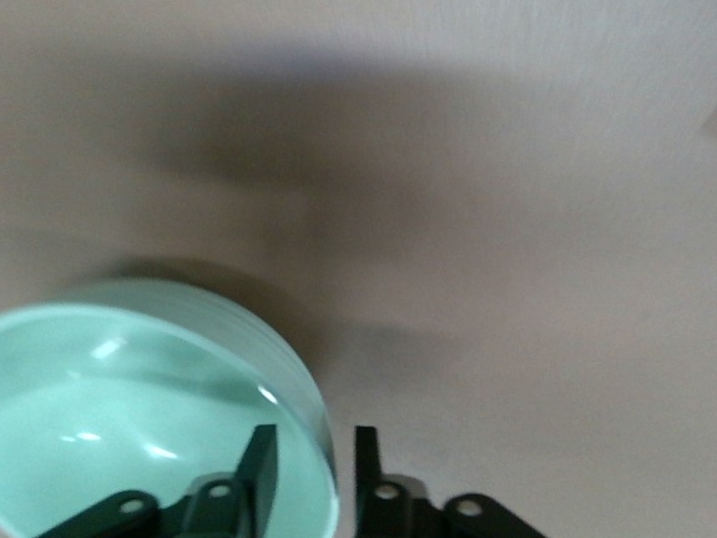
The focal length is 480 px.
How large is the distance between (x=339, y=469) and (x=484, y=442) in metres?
0.07

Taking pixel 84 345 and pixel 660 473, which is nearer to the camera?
pixel 84 345

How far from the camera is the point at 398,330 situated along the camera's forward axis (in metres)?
0.18

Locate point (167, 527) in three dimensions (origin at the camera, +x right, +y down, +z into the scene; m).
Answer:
(-0.044, 0.060, 0.109)

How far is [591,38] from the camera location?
0.444 feet

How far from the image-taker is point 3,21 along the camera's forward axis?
145 millimetres

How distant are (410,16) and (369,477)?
12.6 centimetres

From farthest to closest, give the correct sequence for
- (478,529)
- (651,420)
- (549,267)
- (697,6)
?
(651,420), (549,267), (697,6), (478,529)

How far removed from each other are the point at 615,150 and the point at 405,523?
0.399ft

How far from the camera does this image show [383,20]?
138 mm

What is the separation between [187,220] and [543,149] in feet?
0.39

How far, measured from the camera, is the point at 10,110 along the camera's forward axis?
0.16 metres

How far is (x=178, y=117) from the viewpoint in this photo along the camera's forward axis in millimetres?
154

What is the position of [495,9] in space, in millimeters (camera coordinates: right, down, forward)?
(38, -72, 134)

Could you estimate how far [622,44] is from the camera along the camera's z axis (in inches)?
5.32

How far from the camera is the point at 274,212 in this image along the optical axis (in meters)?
0.17

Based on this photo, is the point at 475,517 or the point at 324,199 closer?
the point at 475,517

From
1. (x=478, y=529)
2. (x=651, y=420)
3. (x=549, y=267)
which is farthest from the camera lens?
(x=651, y=420)

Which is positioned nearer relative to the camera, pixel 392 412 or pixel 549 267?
pixel 549 267

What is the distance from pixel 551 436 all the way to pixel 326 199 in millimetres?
133

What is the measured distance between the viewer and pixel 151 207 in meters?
0.17

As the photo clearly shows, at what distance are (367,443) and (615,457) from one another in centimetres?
11.9

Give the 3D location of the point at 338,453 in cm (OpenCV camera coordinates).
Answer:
(-0.9, 8.1, 21.0)
